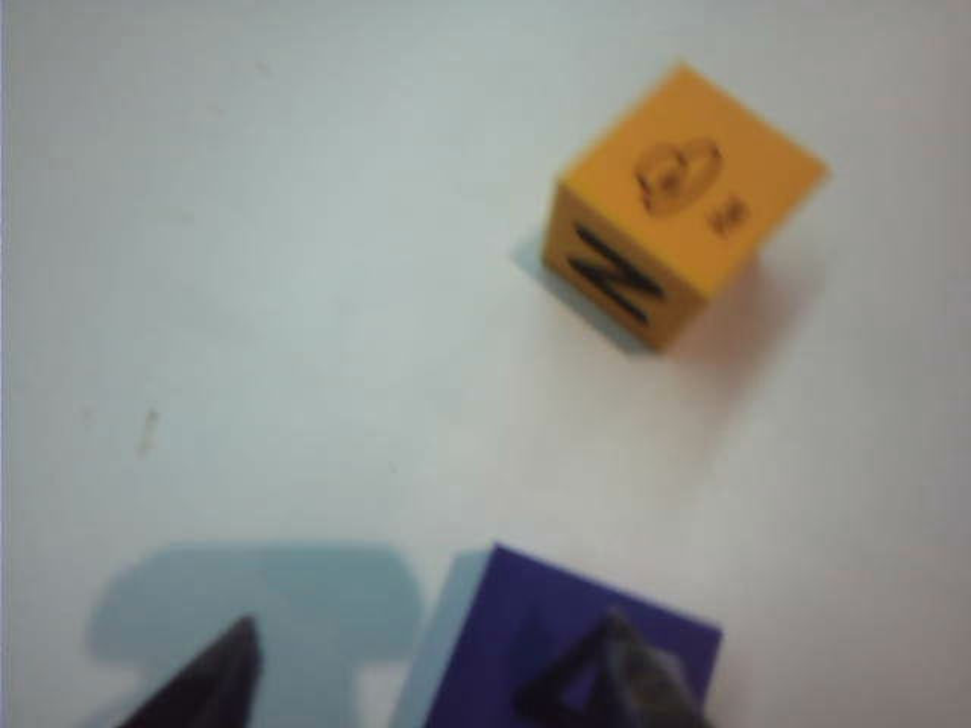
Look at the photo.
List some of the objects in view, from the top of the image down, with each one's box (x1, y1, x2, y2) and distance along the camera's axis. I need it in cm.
1. orange cube: [543, 65, 827, 349], 17.0 cm
2. dark blue cube: [426, 546, 721, 728], 14.2 cm

